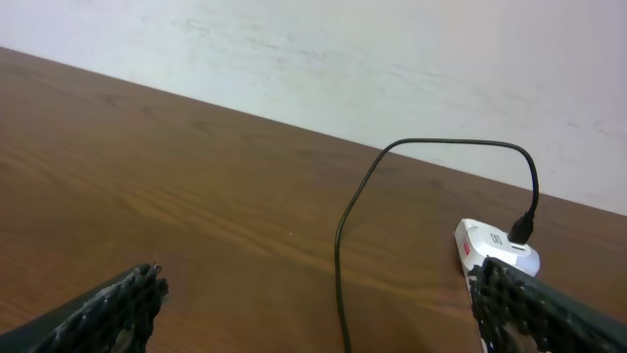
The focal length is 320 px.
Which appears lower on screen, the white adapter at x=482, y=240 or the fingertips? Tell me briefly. The fingertips are lower in the photo.
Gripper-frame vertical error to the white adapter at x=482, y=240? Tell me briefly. Shift 4.8 inches down.
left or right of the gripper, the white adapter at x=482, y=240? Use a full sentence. To bring the tool in line with the white adapter at x=482, y=240, nudge it right.
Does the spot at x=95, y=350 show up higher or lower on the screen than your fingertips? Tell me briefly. The spot at x=95, y=350 is lower in the camera image.
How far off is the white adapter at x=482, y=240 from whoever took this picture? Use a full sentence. Measured from the camera, the white adapter at x=482, y=240 is 12.6 inches away.
